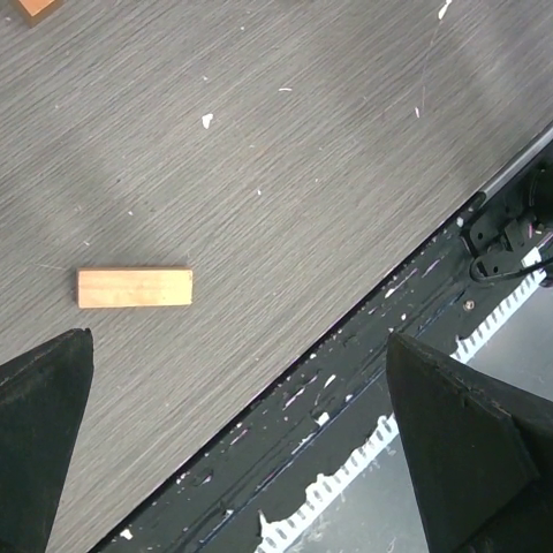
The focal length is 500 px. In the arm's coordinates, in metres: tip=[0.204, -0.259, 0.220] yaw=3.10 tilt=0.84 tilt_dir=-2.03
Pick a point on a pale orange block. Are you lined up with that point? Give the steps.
Pale orange block: pixel (108, 287)
Spot straight below the gripper: (121, 273)
Offset right in the picture ≈ -0.008 m
Offset up in the picture ≈ -0.008 m
Picture right, in the arm's axes = (cos(yaw), sin(yaw)) = (cos(3.10), sin(3.10)) = (-0.999, 0.042)
Picture up, in the arm's axes = (-sin(yaw), cos(yaw)) = (-0.042, -0.999)
Move = offset right × picture right + offset up × picture up = -0.008 × (-0.999, 0.042) + (-0.008) × (-0.042, -0.999) = (0.008, 0.008) m
New position = tip + move = (0.204, -0.259) + (0.008, 0.008) = (0.212, -0.251) m
Length of the move = √(0.008² + 0.008²) = 0.011 m
Lined up (within 0.02 m)? 0.011 < 0.02, so yes
